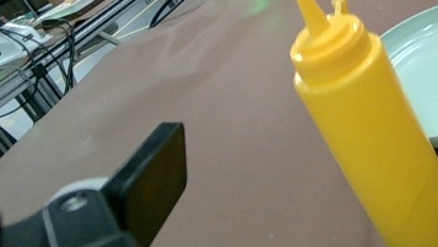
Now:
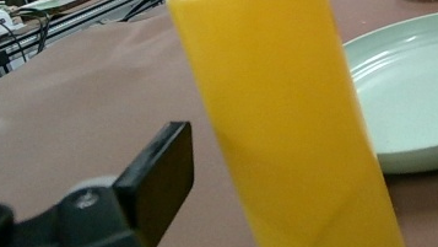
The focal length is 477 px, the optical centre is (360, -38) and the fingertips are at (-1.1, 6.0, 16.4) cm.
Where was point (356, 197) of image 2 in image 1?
[431, 184]
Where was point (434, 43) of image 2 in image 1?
out of view
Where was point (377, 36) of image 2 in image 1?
[401, 28]
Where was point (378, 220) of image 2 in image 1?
out of view
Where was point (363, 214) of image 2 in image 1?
[433, 195]
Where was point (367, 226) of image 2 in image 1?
[437, 201]
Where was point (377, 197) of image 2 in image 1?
out of view
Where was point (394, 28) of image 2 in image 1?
[413, 20]
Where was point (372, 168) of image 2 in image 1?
[437, 163]
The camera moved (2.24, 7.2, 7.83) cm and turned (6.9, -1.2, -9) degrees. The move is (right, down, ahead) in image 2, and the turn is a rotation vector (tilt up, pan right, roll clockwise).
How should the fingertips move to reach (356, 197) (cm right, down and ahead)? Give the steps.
In image 1: (431, 184)
Lens distortion: small
Without the rotation = (431, 184) rotated by (-6.9, 1.2, 9) degrees = (404, 269)
Parallax in y = 269 - 197 = 72 px
Pixels from centre = 269 - (-38) = 307 px
Depth = (focal length × move down - pixels from centre × move ahead) / parallax = (477 × 7.2 - 307 × 7.83) / 72 = (3434.4 - 2403.81) / 72 = 1030.59 / 72 = 14.3 cm
Right of the camera = (x - centre x) × depth / focal length = (356 - 360) × 14.3 / 477 = -0.1 cm
Down from the camera = (y - centre y) × depth / focal length = (197 - (-38)) × 14.3 / 477 = 7.0 cm
Offset = (right, down, depth) - fingertips = (-0.1, 7.0, 14.3) - (-1.1, 6.0, 16.4) = (1.0, 1.0, -2.1) cm
Is that point where the fingertips would close? yes
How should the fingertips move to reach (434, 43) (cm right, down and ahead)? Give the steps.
In image 1: out of view, so can't triangulate
Depth by eye ≈ 38.8 cm
Right of the camera = (x - centre x) × depth / focal length = (434 - 360) × 38.8 / 477 = 6.0 cm
Down from the camera = (y - centre y) × depth / focal length = (43 - (-38)) × 38.8 / 477 = 6.6 cm
Offset = (right, down, depth) - fingertips = (6.0, 6.6, 38.8) - (-1.1, 6.0, 16.4) = (7.1, 0.6, 22.4) cm
Is that point where the fingertips would close? no
